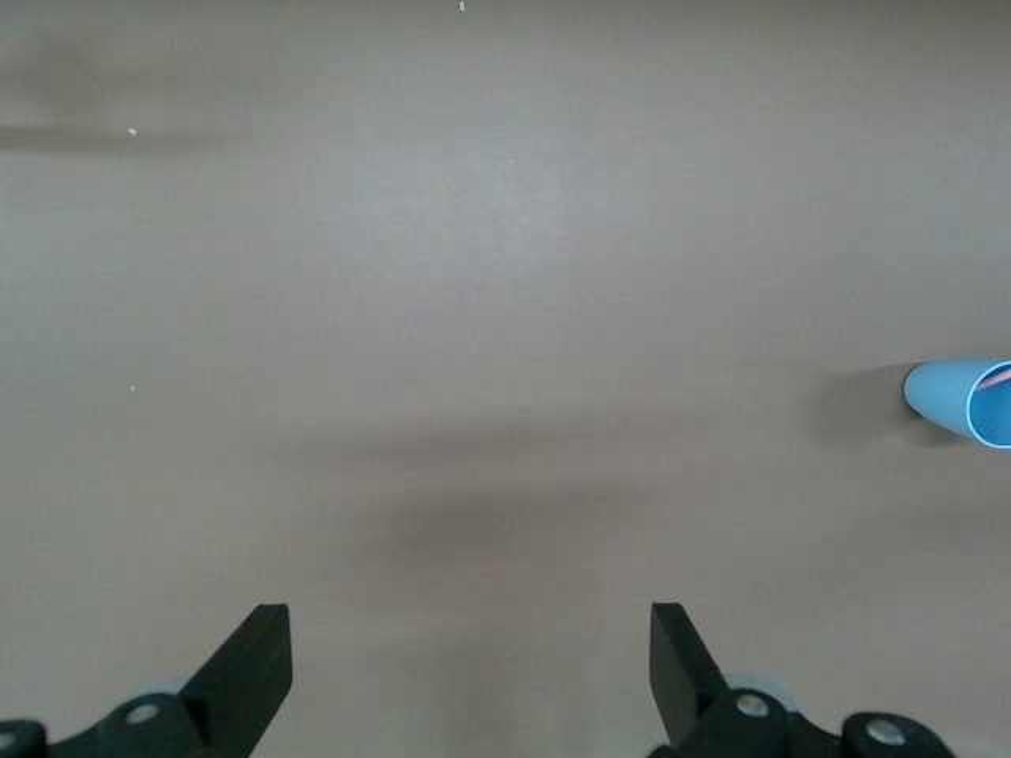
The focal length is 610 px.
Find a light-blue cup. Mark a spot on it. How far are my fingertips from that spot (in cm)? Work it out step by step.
Where the fingertips would meet: at (472, 617), depth ≈ 16.4 cm
Light-blue cup: at (945, 394), depth ≈ 56.1 cm
Ahead = object depth - fingertip depth = 56.1 - 16.4 = 39.7 cm
Right of the fingertips ≈ 41.3 cm
Down from the fingertips ≈ -5.5 cm
Distance = √(ahead² + right² + down²) = √(39.7² + 41.3² + (-5.5)²) = 57.6 cm
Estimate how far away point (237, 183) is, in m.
0.579
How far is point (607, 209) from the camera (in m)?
0.592
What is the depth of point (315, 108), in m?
0.569
